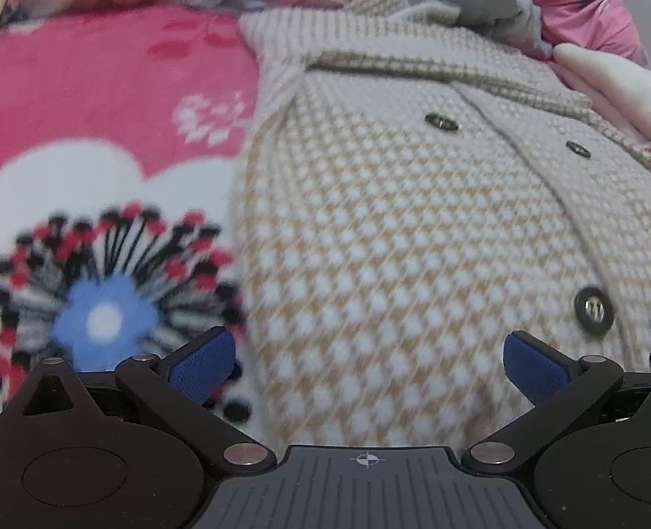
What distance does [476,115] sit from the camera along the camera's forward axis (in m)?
0.331

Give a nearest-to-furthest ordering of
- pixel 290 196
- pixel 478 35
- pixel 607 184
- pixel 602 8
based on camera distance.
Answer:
pixel 290 196, pixel 607 184, pixel 478 35, pixel 602 8

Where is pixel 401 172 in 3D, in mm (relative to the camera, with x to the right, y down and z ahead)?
(43, -53, 233)

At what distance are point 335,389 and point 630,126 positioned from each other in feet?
1.954

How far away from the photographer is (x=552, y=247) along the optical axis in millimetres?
211

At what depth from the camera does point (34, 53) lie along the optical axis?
0.321m

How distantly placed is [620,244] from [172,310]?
0.841 feet

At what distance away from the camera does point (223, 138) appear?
0.249 metres

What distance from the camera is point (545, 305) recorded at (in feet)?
0.596

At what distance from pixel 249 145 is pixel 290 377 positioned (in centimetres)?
12.1

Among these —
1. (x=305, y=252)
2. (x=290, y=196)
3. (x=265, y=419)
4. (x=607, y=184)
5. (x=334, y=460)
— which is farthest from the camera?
(x=607, y=184)

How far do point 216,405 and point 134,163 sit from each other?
0.471 ft

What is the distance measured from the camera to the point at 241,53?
0.392 meters

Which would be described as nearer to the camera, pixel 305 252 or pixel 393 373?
pixel 393 373

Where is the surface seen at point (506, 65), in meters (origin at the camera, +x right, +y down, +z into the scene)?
(0.242, -0.269, 0.479)

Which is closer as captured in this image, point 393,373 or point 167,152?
point 393,373

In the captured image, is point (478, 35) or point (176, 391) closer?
point (176, 391)

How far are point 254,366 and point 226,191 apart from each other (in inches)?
3.80

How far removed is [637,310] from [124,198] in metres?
0.284

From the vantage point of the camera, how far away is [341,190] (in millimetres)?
216

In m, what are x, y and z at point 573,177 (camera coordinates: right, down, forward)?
(0.177, -0.061, 0.257)

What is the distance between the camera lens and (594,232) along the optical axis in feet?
0.701

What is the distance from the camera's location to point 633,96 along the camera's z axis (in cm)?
44.5
